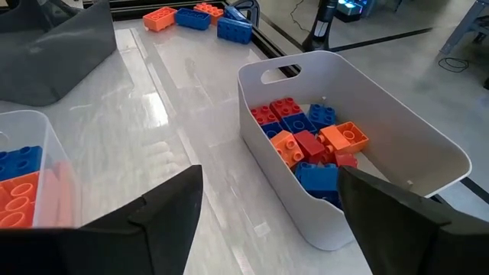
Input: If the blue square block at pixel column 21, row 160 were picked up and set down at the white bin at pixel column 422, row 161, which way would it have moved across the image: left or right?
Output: Right.
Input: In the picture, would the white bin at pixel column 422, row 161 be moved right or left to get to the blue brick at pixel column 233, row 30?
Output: Left.
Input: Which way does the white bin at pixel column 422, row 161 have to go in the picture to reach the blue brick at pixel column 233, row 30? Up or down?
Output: Up.
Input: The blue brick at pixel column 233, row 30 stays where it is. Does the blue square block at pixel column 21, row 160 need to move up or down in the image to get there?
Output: Up.
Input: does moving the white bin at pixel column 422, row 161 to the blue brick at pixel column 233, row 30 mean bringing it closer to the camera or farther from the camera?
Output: Farther.
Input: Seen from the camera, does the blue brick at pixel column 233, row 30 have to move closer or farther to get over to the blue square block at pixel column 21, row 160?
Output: Closer.
